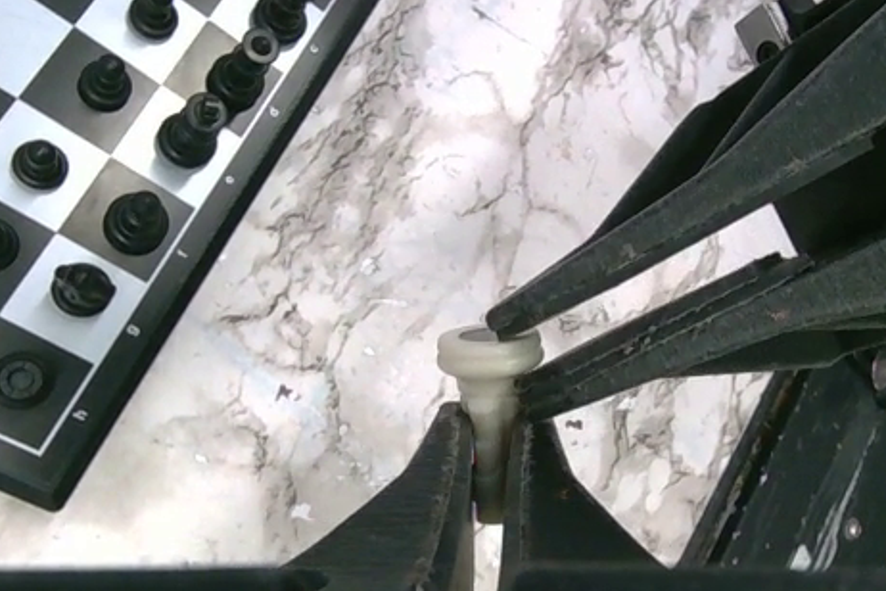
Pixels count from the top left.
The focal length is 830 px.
left or right to line up w/ the chessboard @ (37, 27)?
Left, that's it.

How much approach distance remains between the fingertips and the chessboard? Answer in centimetres.
About 16.8 cm along the axis.

